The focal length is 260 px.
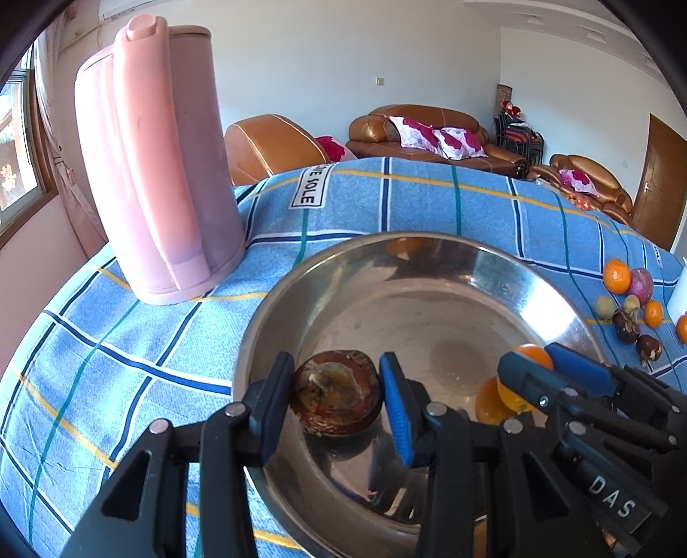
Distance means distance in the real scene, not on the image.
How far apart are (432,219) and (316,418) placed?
0.714 feet

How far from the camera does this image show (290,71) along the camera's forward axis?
5.296ft

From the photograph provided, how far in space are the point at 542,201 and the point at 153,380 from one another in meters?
0.43

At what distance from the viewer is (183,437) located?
65 millimetres

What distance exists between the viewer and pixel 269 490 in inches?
2.90

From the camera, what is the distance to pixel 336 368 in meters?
0.11

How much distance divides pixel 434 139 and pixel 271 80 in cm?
150.5

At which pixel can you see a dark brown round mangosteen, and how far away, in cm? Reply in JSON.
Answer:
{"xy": [337, 397], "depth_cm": 10.1}

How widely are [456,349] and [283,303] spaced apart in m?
0.12

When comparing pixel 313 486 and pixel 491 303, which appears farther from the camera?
pixel 491 303

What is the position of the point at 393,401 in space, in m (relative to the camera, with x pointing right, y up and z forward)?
(0.021, -0.039, 0.089)

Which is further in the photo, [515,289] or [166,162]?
[515,289]

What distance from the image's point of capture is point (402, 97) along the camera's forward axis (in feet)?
7.11

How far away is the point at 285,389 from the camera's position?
0.10 m

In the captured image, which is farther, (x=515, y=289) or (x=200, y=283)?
(x=200, y=283)

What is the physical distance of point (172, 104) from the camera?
0.269ft

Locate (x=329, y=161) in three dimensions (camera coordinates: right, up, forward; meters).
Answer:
(-0.027, 0.562, 1.020)

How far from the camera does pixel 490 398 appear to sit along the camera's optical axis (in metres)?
0.13
